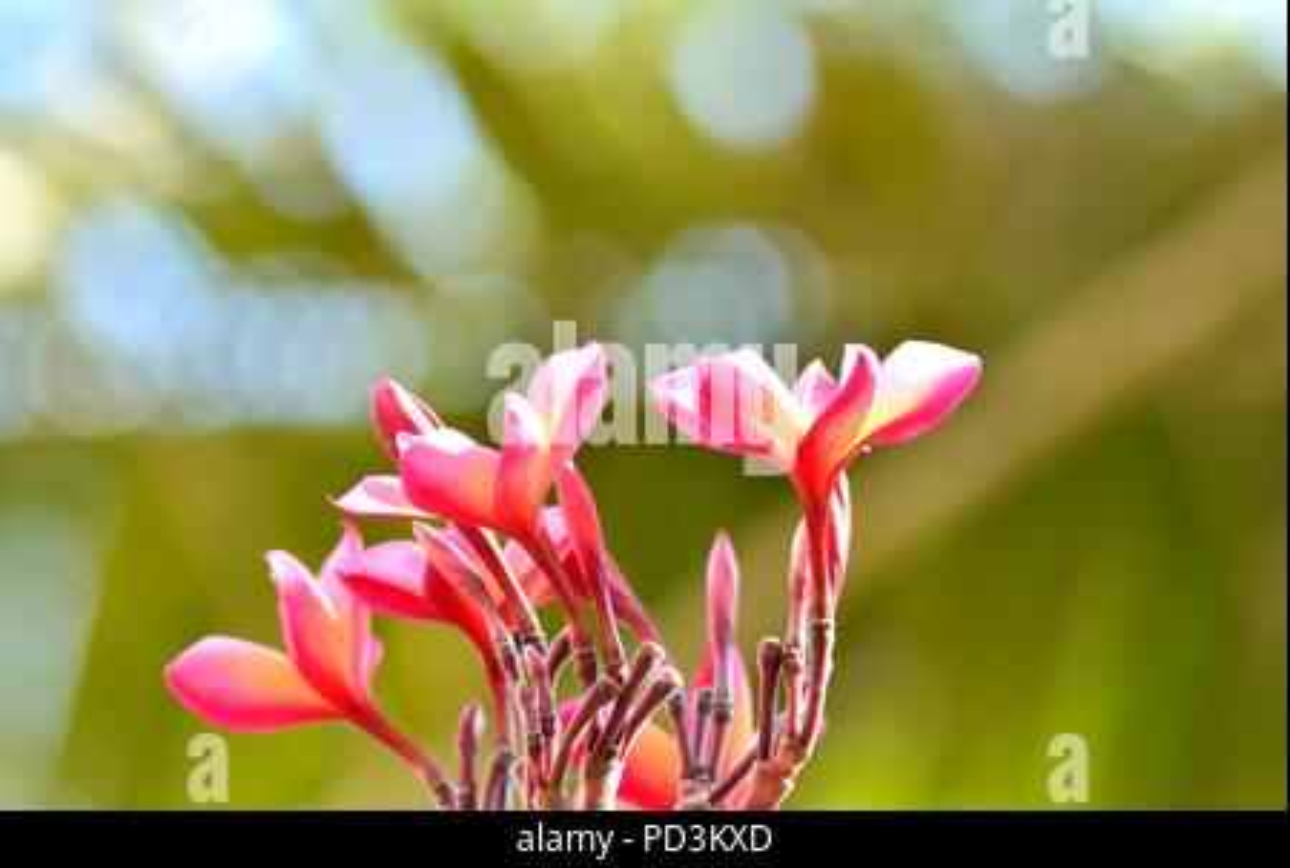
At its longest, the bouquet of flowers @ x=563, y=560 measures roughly nineteen centimetres.
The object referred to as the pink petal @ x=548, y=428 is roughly four centimetres long.
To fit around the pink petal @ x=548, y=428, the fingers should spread two centimetres.
